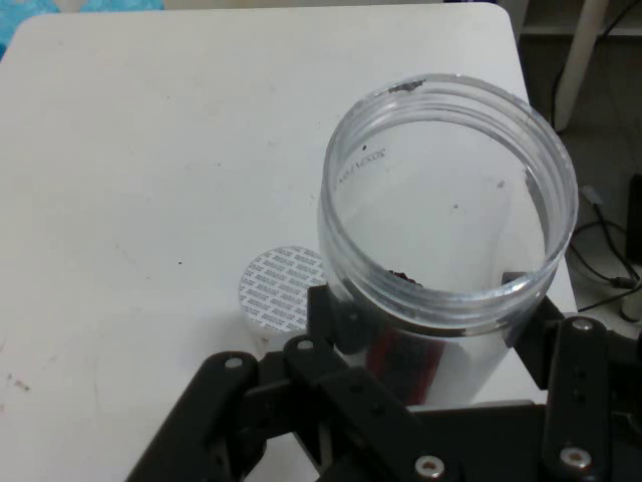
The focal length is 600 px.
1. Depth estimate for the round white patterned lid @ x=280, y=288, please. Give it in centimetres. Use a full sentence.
The z-distance from the camera to the round white patterned lid @ x=280, y=288 is 38.1 cm.
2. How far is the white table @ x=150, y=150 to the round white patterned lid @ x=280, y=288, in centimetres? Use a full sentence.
The real-world distance between the white table @ x=150, y=150 and the round white patterned lid @ x=280, y=288 is approximately 30.0 cm.
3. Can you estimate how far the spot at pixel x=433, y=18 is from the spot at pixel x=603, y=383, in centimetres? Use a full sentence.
The 3D distance between the spot at pixel x=603, y=383 and the spot at pixel x=433, y=18 comes to 66.1 cm.
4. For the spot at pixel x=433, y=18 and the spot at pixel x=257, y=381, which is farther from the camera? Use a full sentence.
As for the spot at pixel x=433, y=18 and the spot at pixel x=257, y=381, the farther away is the spot at pixel x=433, y=18.
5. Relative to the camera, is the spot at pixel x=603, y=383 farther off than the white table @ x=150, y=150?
no
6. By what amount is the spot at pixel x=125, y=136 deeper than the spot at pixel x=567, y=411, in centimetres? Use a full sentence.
The spot at pixel x=125, y=136 is farther from the camera than the spot at pixel x=567, y=411 by 51.7 cm.
